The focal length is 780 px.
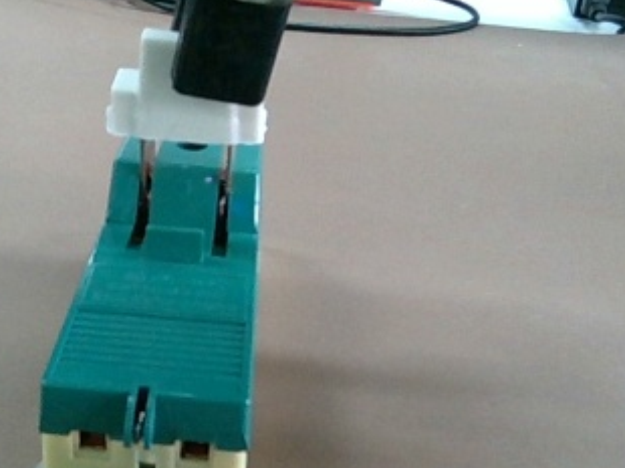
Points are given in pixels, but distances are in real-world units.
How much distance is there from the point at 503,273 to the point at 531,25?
0.464m

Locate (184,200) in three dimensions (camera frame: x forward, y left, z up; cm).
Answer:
(21.0, 3.5, 0.9)

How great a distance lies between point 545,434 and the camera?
20.3 centimetres

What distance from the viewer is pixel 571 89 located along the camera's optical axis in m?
0.494

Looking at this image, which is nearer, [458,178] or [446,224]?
[446,224]

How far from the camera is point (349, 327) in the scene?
0.769ft

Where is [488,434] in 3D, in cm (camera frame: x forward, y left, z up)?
(20.0, -4.3, -5.0)

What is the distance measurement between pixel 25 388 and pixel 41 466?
0.029 metres

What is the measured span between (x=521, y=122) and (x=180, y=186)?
0.266 meters

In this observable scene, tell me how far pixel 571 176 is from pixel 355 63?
18.0cm

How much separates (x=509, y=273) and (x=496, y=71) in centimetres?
27.0

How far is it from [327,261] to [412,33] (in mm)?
354

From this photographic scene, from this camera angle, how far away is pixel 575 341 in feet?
0.800

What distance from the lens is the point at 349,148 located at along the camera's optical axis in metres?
0.369

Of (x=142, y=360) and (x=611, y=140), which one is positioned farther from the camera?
(x=611, y=140)

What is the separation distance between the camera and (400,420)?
20.0cm

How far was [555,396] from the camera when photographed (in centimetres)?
21.8

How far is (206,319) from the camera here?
0.580 ft

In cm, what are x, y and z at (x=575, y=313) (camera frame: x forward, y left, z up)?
(25.9, -8.2, -2.5)

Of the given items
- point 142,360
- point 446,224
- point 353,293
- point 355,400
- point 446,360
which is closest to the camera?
point 142,360

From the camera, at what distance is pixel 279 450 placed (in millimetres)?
184

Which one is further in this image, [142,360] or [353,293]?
[353,293]

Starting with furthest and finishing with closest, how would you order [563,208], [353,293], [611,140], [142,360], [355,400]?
[611,140], [563,208], [353,293], [355,400], [142,360]
